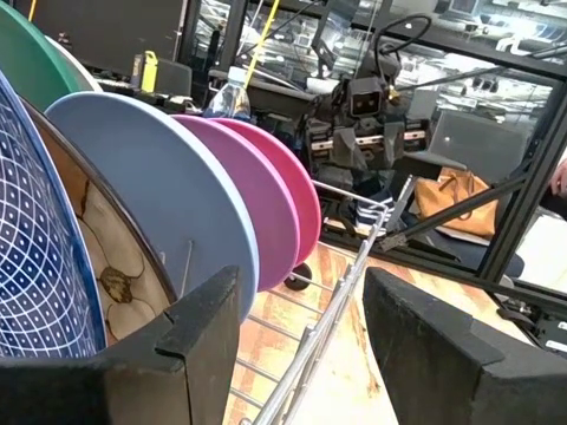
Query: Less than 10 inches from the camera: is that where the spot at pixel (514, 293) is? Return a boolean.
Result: false
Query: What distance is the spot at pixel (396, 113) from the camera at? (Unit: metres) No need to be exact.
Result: approximately 0.56 metres
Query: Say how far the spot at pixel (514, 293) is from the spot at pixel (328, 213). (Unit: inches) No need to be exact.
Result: approximately 16 inches
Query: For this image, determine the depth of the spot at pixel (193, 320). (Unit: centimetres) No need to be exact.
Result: approximately 7 centimetres
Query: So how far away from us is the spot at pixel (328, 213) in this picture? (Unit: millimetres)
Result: approximately 780 millimetres
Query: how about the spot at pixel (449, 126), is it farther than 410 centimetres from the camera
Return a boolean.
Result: false
